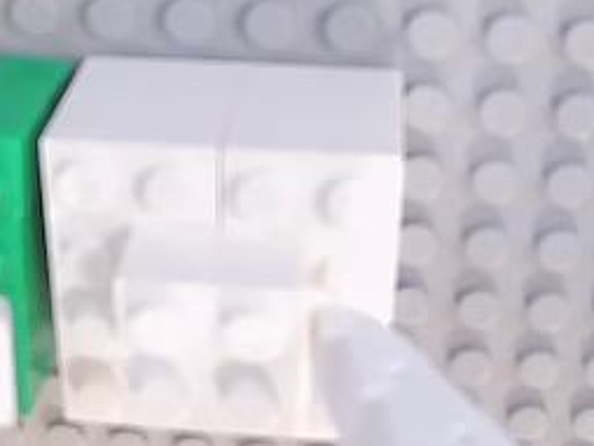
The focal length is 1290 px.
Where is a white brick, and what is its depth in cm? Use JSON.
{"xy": [223, 215], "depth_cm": 11.5}
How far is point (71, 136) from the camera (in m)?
0.115
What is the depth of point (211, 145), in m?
0.113
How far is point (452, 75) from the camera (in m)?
0.129
